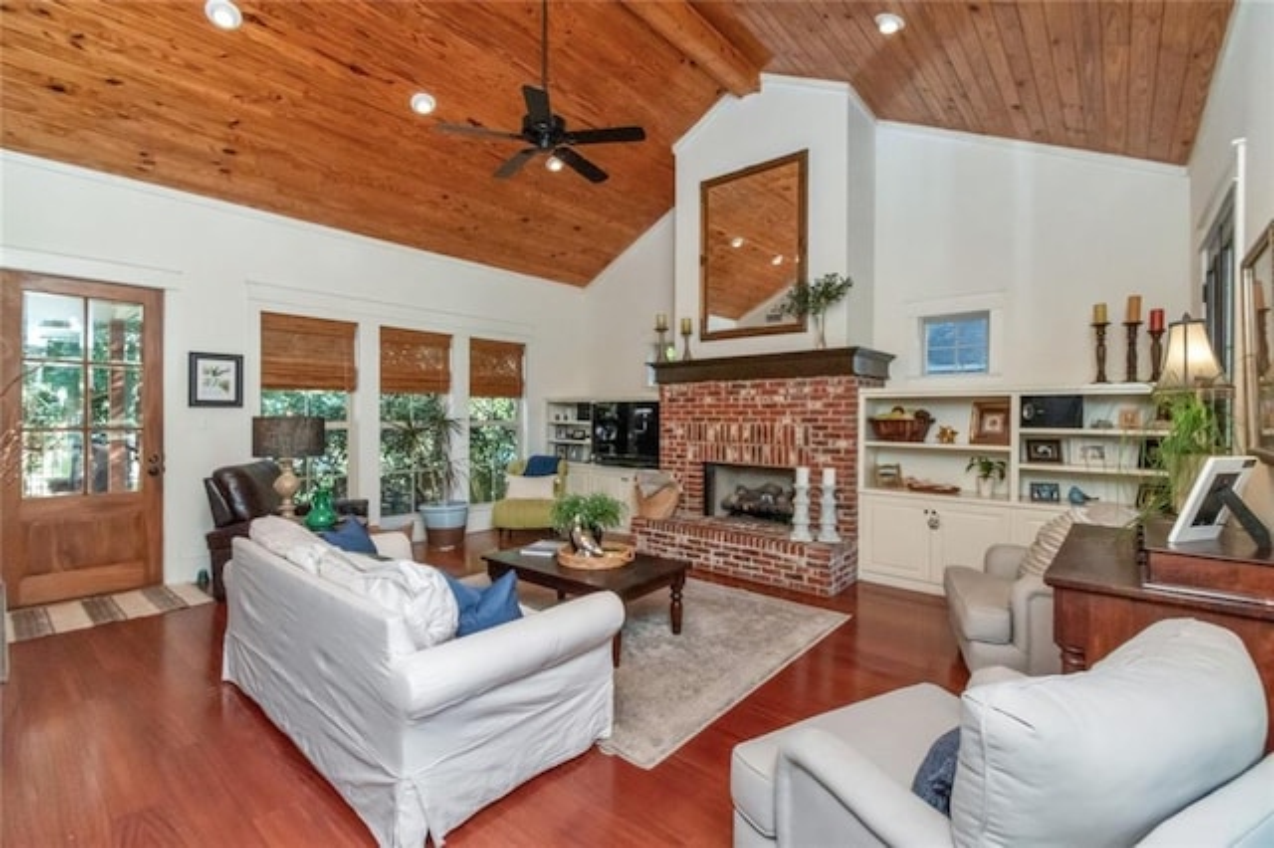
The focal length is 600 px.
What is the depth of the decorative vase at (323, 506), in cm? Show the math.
Endpoints: (319, 486), (319, 531)
True span ≈ 29.5 cm
Span in pixels = 531 − 486 = 45 px
Depth = focal length × true span ÷ span in pixels = 600 × 29.5 ÷ 45 = 393.3 cm
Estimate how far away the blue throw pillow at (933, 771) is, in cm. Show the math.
Endpoints: (956, 726), (943, 814)
True span ≈ 18.3 cm
Span in pixels = √((956 − 943)² + (814 − 726)²) = 89 px
Depth = focal length × true span ÷ span in pixels = 600 × 18.3 ÷ 89 = 123.4 cm
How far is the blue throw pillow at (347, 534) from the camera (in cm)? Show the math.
Endpoints: (318, 534), (374, 543)
True span ≈ 28.4 cm
Span in pixels = √((374 − 318)² + (543 − 534)²) = 57 px
Depth = focal length × true span ÷ span in pixels = 600 × 28.4 ÷ 57 = 298.9 cm
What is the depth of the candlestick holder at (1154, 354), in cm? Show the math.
Endpoints: (1155, 328), (1155, 381)
True span ≈ 34.1 cm
Span in pixels = 381 − 328 = 53 px
Depth = focal length × true span ÷ span in pixels = 600 × 34.1 ÷ 53 = 386.0 cm
